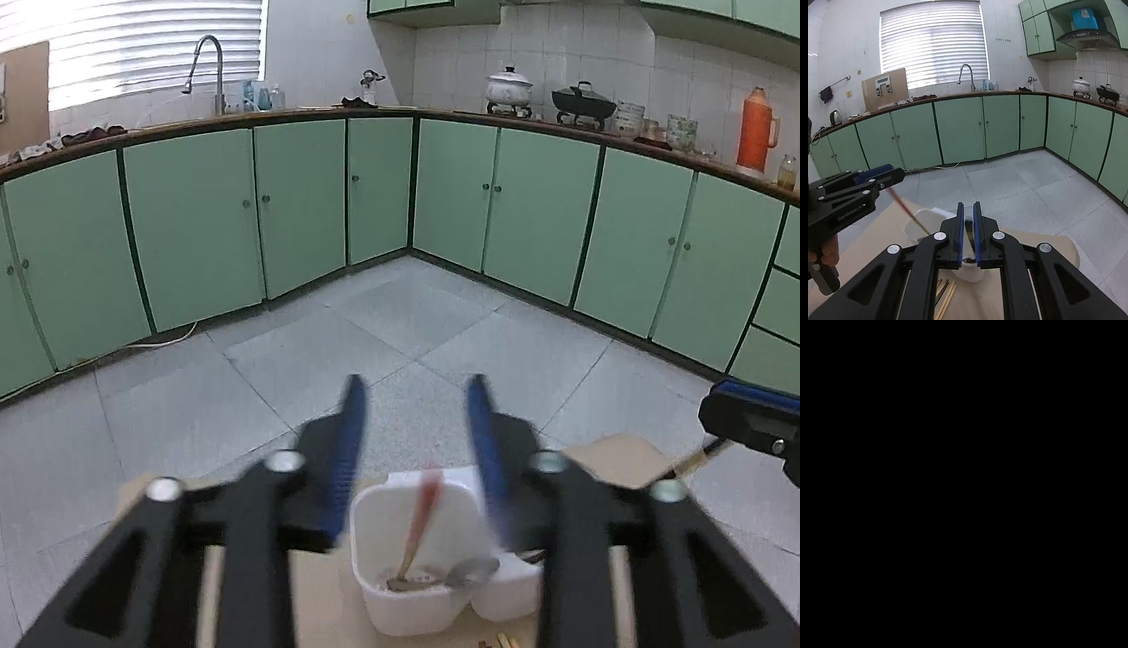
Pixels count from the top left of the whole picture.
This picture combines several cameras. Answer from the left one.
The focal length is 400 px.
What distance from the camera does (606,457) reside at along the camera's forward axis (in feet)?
1.225

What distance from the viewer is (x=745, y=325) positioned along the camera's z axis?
3.447 ft

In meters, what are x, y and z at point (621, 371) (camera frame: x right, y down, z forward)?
(0.802, 0.187, 1.306)

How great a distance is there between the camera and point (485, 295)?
1.789 m

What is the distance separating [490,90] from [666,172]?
944 mm

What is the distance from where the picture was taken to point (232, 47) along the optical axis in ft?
4.772

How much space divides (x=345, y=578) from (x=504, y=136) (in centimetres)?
163.7

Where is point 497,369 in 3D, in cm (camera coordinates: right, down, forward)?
(32.5, 15.4, 133.0)

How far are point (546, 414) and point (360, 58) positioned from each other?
2118 millimetres

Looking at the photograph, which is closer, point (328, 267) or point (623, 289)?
point (623, 289)

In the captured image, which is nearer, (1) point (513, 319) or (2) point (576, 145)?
(2) point (576, 145)

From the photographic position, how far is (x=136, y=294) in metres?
1.185

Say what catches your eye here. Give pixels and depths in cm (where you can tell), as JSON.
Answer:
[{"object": "white two-compartment container", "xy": [415, 599], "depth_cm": 16.0}, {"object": "metal spoon", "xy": [469, 570], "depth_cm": 16.6}, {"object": "red-tipped chopstick", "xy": [422, 522]}]

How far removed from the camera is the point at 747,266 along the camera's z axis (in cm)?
98.2

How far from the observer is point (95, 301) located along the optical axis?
3.512ft

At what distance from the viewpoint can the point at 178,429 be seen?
100.8 cm

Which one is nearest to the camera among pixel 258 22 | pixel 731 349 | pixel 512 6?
pixel 731 349

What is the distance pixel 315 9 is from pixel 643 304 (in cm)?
215.1
